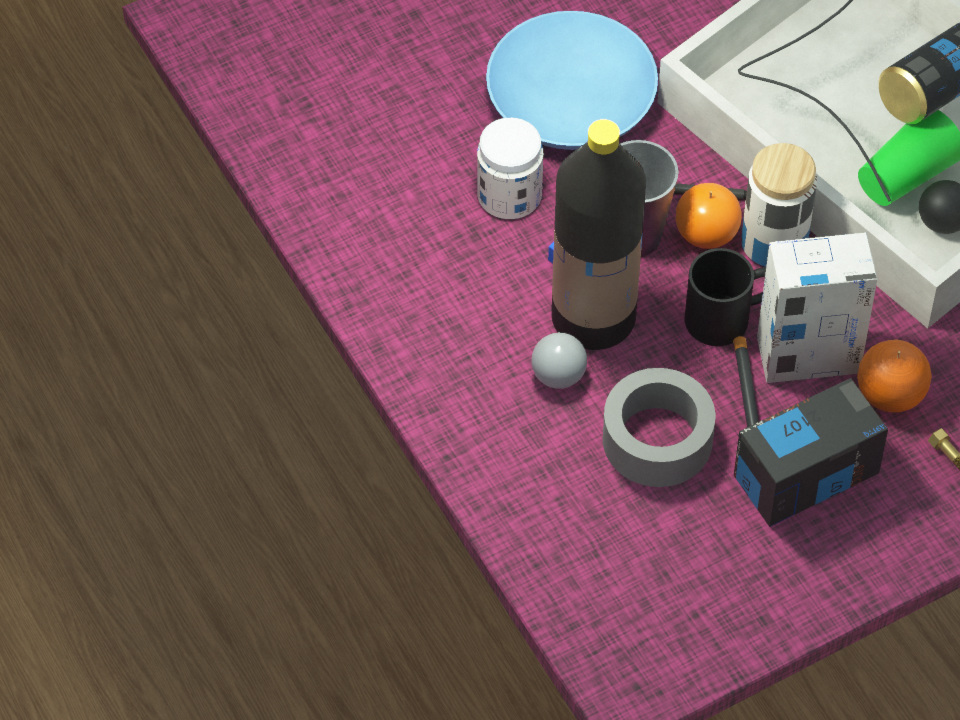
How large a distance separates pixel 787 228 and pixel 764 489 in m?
0.300

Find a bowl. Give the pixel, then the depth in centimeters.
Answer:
[572, 76], 345.6 centimeters

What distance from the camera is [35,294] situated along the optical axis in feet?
14.367

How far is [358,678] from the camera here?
13.295 ft

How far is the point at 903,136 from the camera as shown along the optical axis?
333.6cm

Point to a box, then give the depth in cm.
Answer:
(810, 452), 309.7 cm

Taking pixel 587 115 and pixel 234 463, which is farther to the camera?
pixel 234 463

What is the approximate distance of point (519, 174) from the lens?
3.289 m

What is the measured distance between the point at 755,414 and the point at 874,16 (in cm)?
55.0

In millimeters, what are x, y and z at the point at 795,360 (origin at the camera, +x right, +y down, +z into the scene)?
(320, 1, 3212)

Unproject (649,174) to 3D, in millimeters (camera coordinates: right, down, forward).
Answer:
(177, -193, 3302)

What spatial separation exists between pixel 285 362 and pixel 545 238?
3.411 ft

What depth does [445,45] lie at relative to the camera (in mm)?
3485

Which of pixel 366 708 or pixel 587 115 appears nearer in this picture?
pixel 587 115

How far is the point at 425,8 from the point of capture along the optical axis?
3514mm

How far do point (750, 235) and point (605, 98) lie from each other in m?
0.258

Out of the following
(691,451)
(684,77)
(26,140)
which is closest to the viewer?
(691,451)

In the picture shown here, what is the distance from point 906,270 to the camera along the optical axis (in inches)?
127.69

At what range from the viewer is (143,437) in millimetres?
4251
